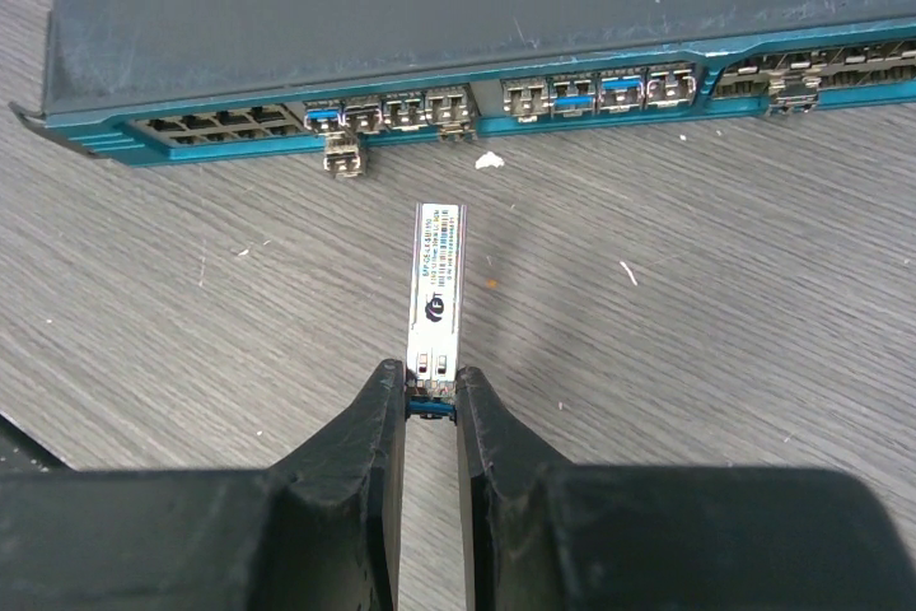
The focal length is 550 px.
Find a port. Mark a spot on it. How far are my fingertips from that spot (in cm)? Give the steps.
Where the fingertips would meet: at (432, 379), depth: about 14.9 cm
Port: at (527, 102), depth: about 17.2 cm
Forward = object depth - fingertip depth = 17.2 - 14.9 = 2.3 cm
Right of the fingertips: about 2.9 cm
Down from the fingertips: about -8.4 cm
Total distance = sqrt(forward^2 + right^2 + down^2) = sqrt(2.3^2 + 2.9^2 + (-8.4)^2) = 9.2 cm
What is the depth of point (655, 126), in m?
0.192
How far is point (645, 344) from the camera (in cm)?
18.6
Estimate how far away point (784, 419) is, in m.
0.174
